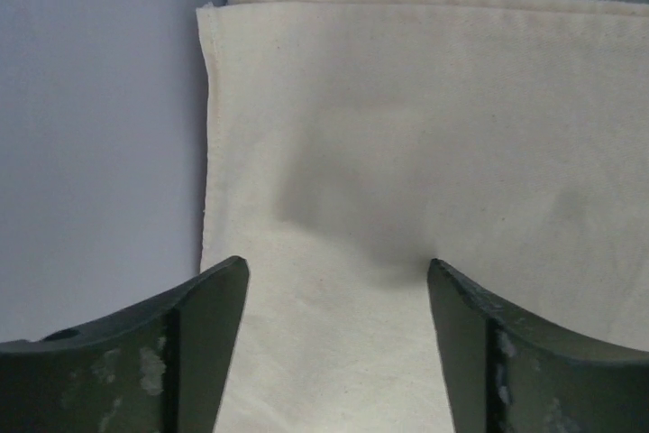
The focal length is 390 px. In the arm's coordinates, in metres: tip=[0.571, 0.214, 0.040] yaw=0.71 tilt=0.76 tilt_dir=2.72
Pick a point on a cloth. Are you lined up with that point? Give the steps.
Cloth: pixel (495, 139)
Where the gripper would land if lowered straight down: (353, 252)
Offset right in the picture ≈ 0.053 m
Offset up in the picture ≈ 0.048 m
Picture right, in the arm's axes = (cos(yaw), sin(yaw)) = (cos(0.71), sin(0.71)) = (0.758, 0.652)
Picture up, in the arm's axes = (-sin(yaw), cos(yaw)) = (-0.652, 0.758)
Move = offset right · picture right + offset up · picture up = 0.053 · (0.758, 0.652) + 0.048 · (-0.652, 0.758) = (0.009, 0.071) m
Target = tip + move = (0.571, 0.214) + (0.009, 0.071) = (0.580, 0.285) m
Distance to move = √(0.009² + 0.071²) = 0.072 m
Lined up (within 0.02 m)? 0.072 ≥ 0.02, so no
